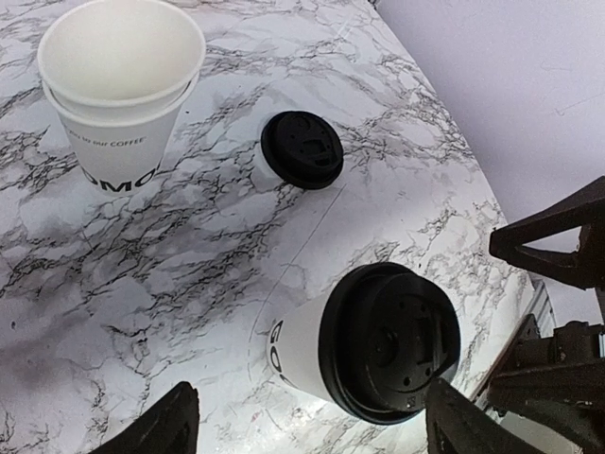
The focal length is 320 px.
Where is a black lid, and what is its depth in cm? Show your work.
Position in the image: (301, 147)
Opposite edges: (272, 118), (334, 180)
Apparent size = sqrt((334 - 272)**2 + (180 - 118)**2) = 88 px
Real size ~ 8.7 cm
Depth = focal length * real size / apparent size = 320 * 8.7 / 88 = 31.6 cm
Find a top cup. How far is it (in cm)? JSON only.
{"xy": [116, 59], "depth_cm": 14.8}
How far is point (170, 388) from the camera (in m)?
0.192
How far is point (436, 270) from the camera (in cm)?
35.7
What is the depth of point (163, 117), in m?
0.145
